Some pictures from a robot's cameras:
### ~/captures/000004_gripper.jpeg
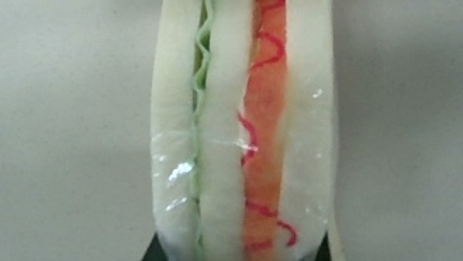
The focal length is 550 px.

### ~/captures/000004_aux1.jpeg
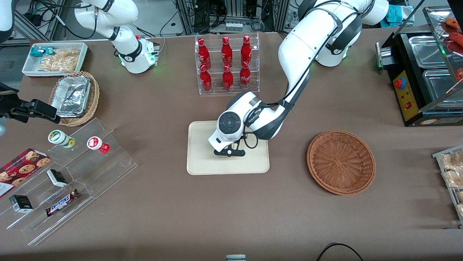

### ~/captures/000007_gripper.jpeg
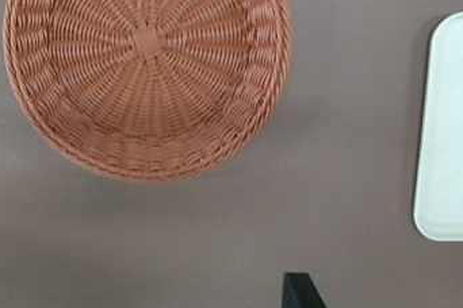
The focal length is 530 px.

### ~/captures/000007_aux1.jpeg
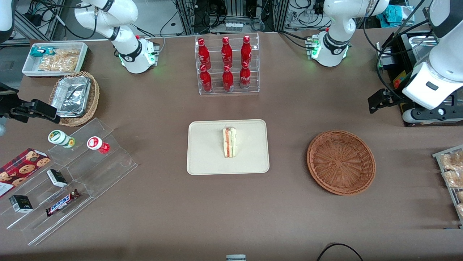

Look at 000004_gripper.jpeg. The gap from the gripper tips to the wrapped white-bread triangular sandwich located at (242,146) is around five centimetres.
